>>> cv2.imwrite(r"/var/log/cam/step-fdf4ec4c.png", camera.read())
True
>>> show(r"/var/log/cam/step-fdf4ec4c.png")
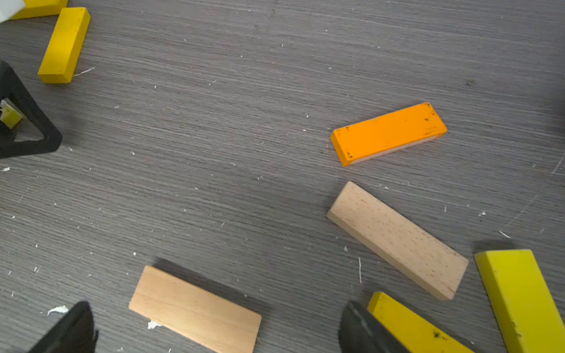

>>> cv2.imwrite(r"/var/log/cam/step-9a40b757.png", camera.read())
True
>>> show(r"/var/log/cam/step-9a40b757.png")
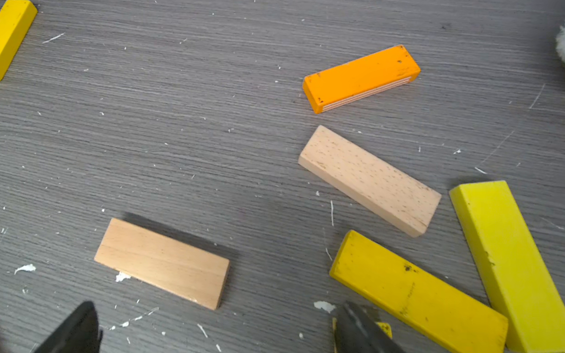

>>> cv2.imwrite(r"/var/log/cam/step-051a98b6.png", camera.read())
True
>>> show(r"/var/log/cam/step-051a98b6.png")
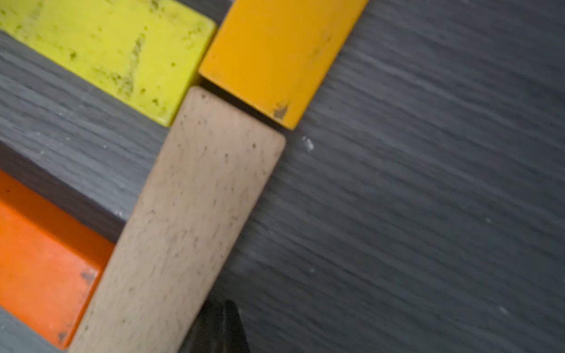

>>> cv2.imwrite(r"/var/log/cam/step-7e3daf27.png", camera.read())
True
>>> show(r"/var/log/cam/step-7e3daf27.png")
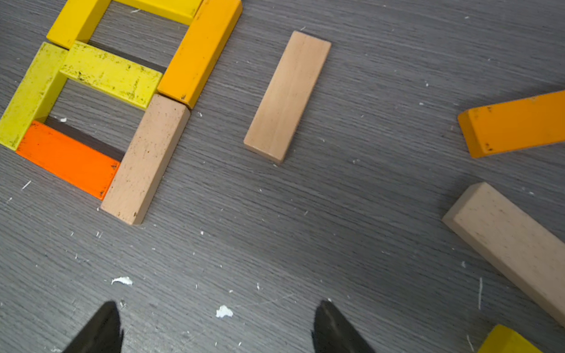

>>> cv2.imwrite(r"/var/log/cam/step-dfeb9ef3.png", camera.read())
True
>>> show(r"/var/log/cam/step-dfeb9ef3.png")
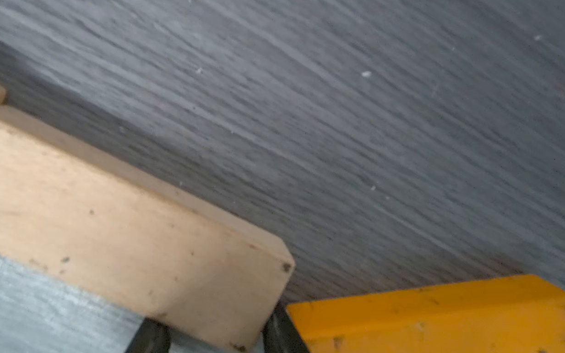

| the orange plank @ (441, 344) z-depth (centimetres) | 10.7 |
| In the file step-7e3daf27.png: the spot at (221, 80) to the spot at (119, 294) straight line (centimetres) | 16.7 |
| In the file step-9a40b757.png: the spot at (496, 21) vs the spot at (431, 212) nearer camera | spot at (431, 212) |
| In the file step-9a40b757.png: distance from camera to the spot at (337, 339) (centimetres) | 10.6 |
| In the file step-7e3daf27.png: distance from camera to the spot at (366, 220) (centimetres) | 21.7 |
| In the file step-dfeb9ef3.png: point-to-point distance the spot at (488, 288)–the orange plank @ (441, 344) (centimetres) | 2.6 |
